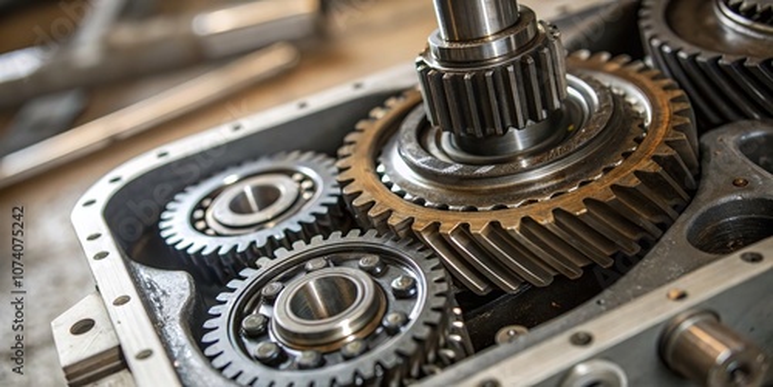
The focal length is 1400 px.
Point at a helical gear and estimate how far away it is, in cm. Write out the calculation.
Location: (554, 183)
Edges: (353, 211), (696, 158)
Size in pixels = sqrt((696 - 353)^2 + (211 - 158)^2) = 347 px
Actual size ≈ 17.2 cm
Depth = focal length * actual size / size in pixels = 1400 * 17.2 / 347 = 69.4 cm
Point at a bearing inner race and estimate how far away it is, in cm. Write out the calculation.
Location: (328, 308)
Edges: (272, 324), (382, 294)
Size in pixels = sqrt((382 - 272)^2 + (324 - 294)^2) = 114 px
Actual size ≈ 5.3 cm
Depth = focal length * actual size / size in pixels = 1400 * 5.3 / 114 = 65.1 cm
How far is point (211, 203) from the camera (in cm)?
79.6
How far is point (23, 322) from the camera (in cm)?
90.7
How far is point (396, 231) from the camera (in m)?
0.692
